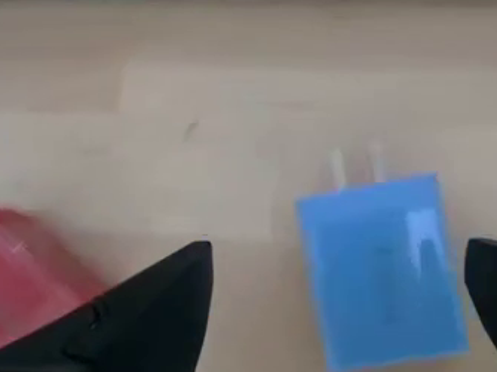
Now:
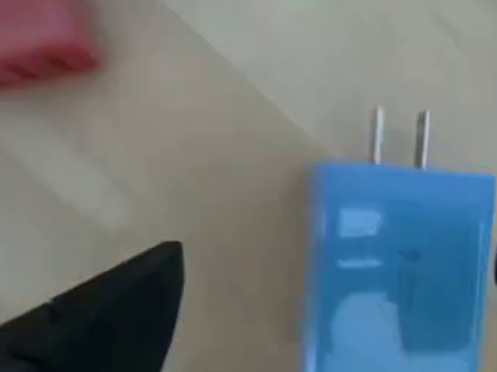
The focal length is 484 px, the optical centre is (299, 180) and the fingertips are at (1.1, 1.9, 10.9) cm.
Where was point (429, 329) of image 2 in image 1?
[412, 305]
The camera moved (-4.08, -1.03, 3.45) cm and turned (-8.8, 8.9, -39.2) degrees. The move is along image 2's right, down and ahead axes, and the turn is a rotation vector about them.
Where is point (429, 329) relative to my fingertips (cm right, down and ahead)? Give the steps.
Match in image 1: (412, 305)
Lens distortion: small
Without the rotation = (412, 305) rotated by (8.8, -8.9, 39.2) degrees = (263, 249)
Disparity in x = 263 − 429 = -166 px
Pixels from centre = 263 − 299 = -36 px
Depth = (focal length × move right − pixels from centre × move ahead) / disparity = (484 × (-4.08) − (-36) × 3.45) / (-166) = (-1974.72 − (-124.2)) / (-166) = -1850.52 / (-166) = 11.1 cm
Right of the camera = (x − centre x) × depth / focal length = (429 − 299) × 11.1 / 484 = 3.0 cm
Down from the camera = (y − centre y) × depth / focal length = (329 − 180) × 11.1 / 484 = 3.4 cm
From the fingertips = (right, down, depth) − fingertips = (3.0, 3.4, 11.1) − (1.1, 1.9, 10.9) = (1.9, 1.5, 0.2) cm
Is that point where the fingertips would close? maybe
